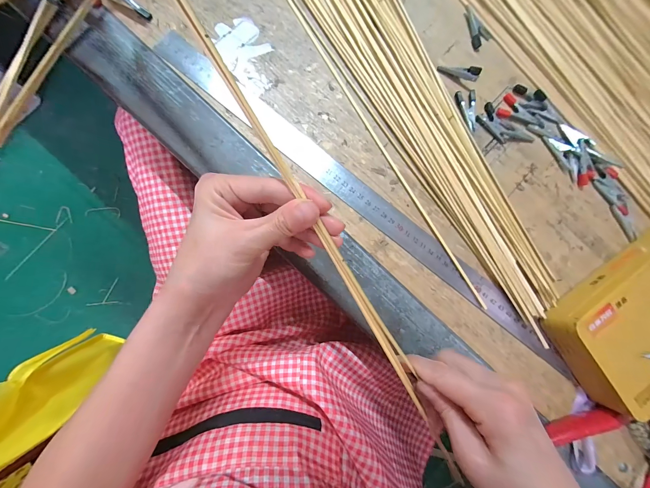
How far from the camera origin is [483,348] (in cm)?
27.3

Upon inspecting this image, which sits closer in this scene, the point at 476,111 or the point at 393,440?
the point at 476,111

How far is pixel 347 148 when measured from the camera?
282 mm

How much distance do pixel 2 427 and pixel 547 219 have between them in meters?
0.582

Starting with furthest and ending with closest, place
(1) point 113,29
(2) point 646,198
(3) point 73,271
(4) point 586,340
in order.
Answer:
(3) point 73,271 > (2) point 646,198 > (1) point 113,29 > (4) point 586,340

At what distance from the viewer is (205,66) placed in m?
0.274

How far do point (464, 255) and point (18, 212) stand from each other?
129.8 centimetres

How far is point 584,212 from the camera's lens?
11.66 inches

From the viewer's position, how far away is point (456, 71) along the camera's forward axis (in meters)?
0.297

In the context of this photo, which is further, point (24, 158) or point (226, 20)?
point (24, 158)

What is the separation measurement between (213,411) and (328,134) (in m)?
0.326

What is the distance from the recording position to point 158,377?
201mm

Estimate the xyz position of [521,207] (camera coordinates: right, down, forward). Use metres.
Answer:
(0.208, -0.039, 0.291)

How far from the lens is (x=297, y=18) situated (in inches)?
11.33

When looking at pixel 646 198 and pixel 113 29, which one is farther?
pixel 646 198

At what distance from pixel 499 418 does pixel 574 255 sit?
0.220 meters

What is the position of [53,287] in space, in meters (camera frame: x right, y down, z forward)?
(-0.816, 0.130, 0.827)

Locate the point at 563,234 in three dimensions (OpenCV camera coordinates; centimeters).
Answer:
(25.4, -1.0, 29.4)

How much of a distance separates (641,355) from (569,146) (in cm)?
21.1

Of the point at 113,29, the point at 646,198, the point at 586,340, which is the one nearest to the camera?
the point at 586,340

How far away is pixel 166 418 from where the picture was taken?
0.768ft

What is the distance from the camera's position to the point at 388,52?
0.288 m

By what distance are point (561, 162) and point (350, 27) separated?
10.60 inches
